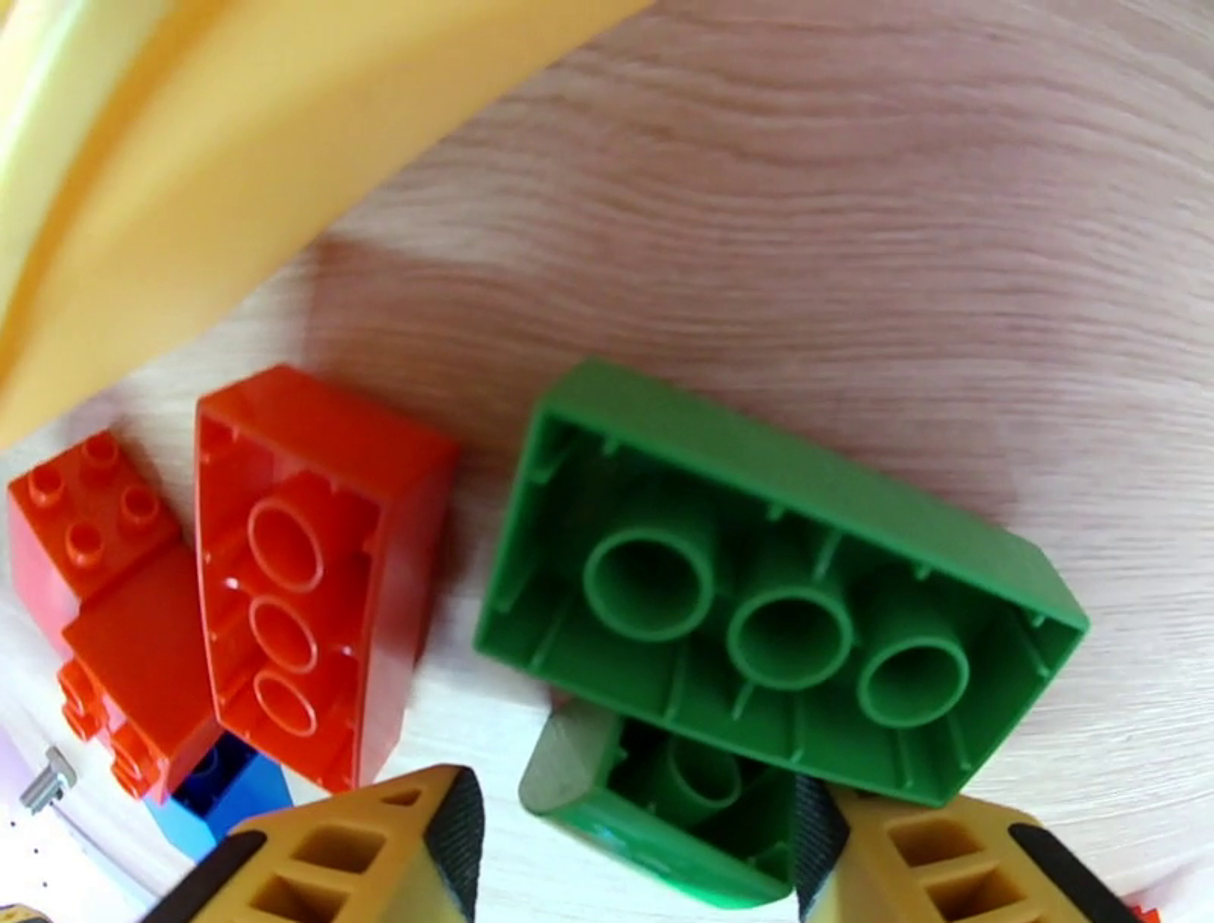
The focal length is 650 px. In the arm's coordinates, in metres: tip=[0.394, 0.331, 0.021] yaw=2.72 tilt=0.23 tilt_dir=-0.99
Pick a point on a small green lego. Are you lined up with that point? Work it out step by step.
Small green lego: at (668, 806)
Where the gripper would land: (642, 795)
Offset right in the image ≈ 0.005 m
Offset up in the image ≈ 0.010 m
Image right, in the arm's axes = (cos(yaw), sin(yaw)) = (cos(2.72), sin(2.72)) = (-0.912, 0.409)
Image up, in the arm's axes = (-sin(yaw), cos(yaw)) = (-0.409, -0.912)
Move = offset right × image right + offset up × image up = 0.005 × (-0.912, 0.409) + 0.010 × (-0.409, -0.912) = (-0.009, -0.007) m
Goal = tip + move = (0.394, 0.331) + (-0.009, -0.007) = (0.385, 0.324) m
Length of the move = √((-0.009)² + (-0.007)²) = 0.011 m
Lined up (within 0.02 m)? 0.011 < 0.02, so yes
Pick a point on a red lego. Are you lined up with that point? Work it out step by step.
Red lego: at (311, 571)
Where the gripper would land: (642, 795)
Offset right in the image ≈ -0.043 m
Offset up in the image ≈ 0.039 m
Image right, in the arm's axes = (cos(yaw), sin(yaw)) = (cos(2.72), sin(2.72)) = (-0.912, 0.409)
Image up, in the arm's axes = (-sin(yaw), cos(yaw)) = (-0.409, -0.912)
Move = offset right × image right + offset up × image up = -0.043 × (-0.912, 0.409) + 0.039 × (-0.409, -0.912) = (0.023, -0.053) m
Goal = tip + move = (0.394, 0.331) + (0.023, -0.053) = (0.417, 0.278) m
Length of the move = √(0.023² + (-0.053)²) = 0.058 m
Lined up (within 0.02 m)? 0.058 ≥ 0.02, so no
